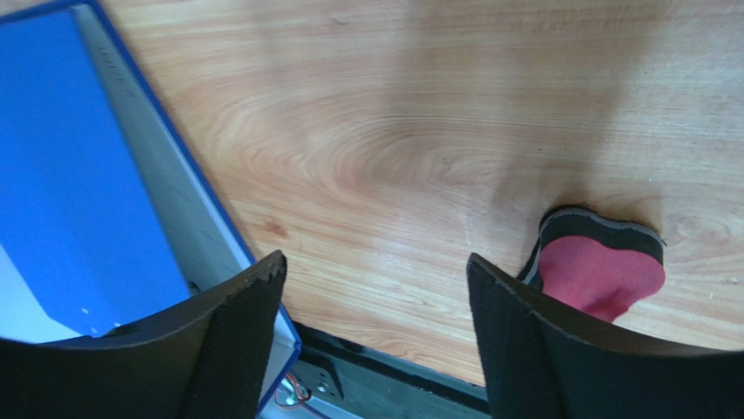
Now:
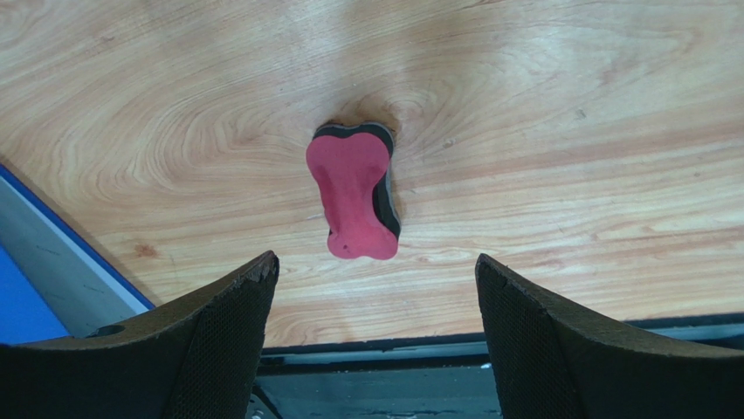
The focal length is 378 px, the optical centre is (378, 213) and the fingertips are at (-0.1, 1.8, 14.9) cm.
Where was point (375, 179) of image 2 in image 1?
[623, 305]
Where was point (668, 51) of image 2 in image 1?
out of view
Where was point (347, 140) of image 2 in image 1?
[614, 253]
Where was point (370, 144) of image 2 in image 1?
[644, 268]
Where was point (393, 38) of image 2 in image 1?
out of view
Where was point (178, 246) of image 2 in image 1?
[313, 239]
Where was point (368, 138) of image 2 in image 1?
[647, 261]
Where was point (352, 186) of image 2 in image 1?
[582, 293]
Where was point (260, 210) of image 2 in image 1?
[428, 247]
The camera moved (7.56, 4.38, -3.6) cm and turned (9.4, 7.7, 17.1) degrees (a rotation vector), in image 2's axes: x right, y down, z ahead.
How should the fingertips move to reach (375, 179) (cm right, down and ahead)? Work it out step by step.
Same point in image 1: (623, 305)
Lens distortion: small
Without the rotation = (623, 305) rotated by (-9.4, -7.7, -17.1) degrees = (588, 295)
Shift in x = 588 - 375 = 213 px
Pixels from centre = 588 - 378 = 210 px
Depth = (focal length * move right - pixels from centre * move ahead) / shift = (378 * 7.56 - 210 * (-3.6)) / 213 = (2857.68 - (-756)) / 213 = 3613.68 / 213 = 17.0 cm
Right of the camera = (x - centre x) * depth / focal length = (375 - 378) * 17.0 / 378 = -0.1 cm
Down from the camera = (y - centre y) * depth / focal length = (179 - 213) * 17.0 / 378 = -1.5 cm
From the fingertips = (right, down, depth) - fingertips = (-0.1, -1.5, 17.0) - (-0.1, 1.8, 14.9) = (0.0, -3.3, 2.1) cm
Would the fingertips close on that exact spot? no
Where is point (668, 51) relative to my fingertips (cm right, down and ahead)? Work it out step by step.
Same point in image 1: out of view, so can't triangulate
Depth ~ 14.2 cm
Right of the camera ~ 11.1 cm
Down from the camera ~ -6.1 cm
From the fingertips = (right, down, depth) - fingertips = (11.1, -6.1, 14.2) - (-0.1, 1.8, 14.9) = (11.2, -7.9, -0.7) cm
Would the fingertips close on that exact spot? no
